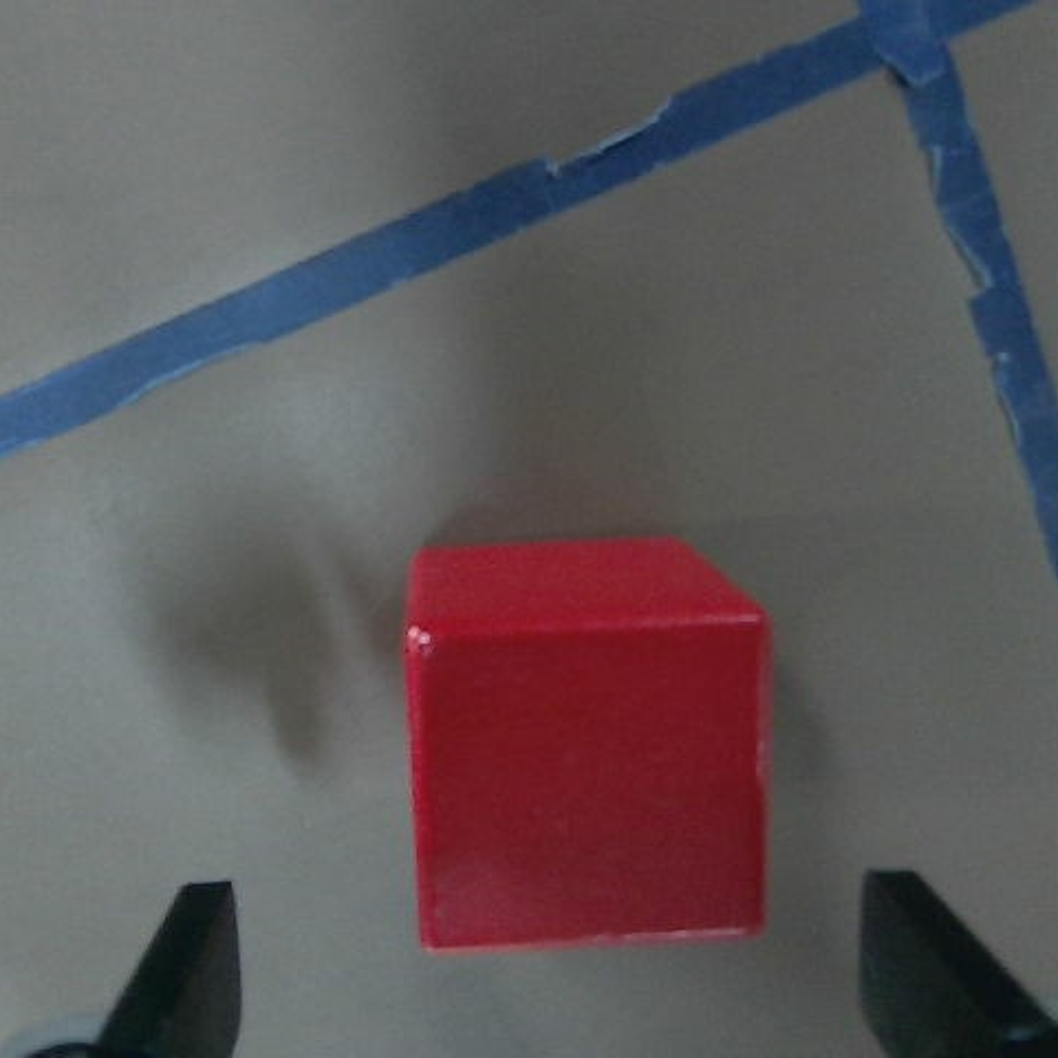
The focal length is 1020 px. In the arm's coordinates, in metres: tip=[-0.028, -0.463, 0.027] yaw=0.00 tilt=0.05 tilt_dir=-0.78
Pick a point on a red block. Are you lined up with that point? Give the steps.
Red block: pixel (591, 677)
Spot straight below the gripper: (541, 899)
Gap right in the image ≈ 0.005 m
Gap up in the image ≈ 0.042 m
Image right, in the arm's axes = (cos(yaw), sin(yaw)) = (cos(0.00), sin(0.00)) = (1.000, 0.000)
Image up, in the arm's axes = (-sin(yaw), cos(yaw)) = (0.000, 1.000)
Move = gap right * image right + gap up * image up = 0.005 * (1.000, 0.000) + 0.042 * (0.000, 1.000) = (0.005, 0.042) m
Target = tip + move = (-0.028, -0.463) + (0.005, 0.042) = (-0.023, -0.421) m
Length of the move = sqrt(0.005^2 + 0.042^2) = 0.042 m
Lined up (within 0.02 m)? 0.042 >= 0.02, so no
